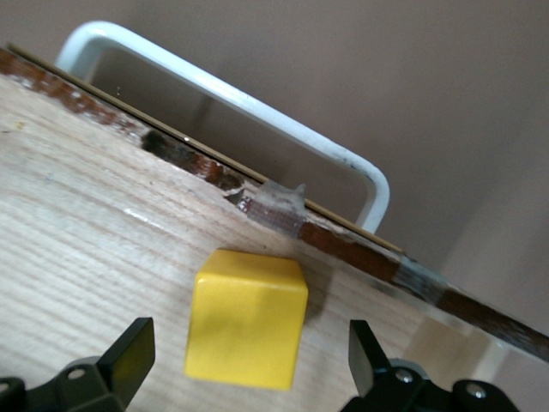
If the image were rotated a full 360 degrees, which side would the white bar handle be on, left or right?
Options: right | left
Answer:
left
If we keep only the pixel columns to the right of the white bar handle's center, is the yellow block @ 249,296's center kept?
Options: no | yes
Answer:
yes
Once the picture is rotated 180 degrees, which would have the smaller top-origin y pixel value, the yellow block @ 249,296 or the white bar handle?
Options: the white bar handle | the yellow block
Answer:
the yellow block
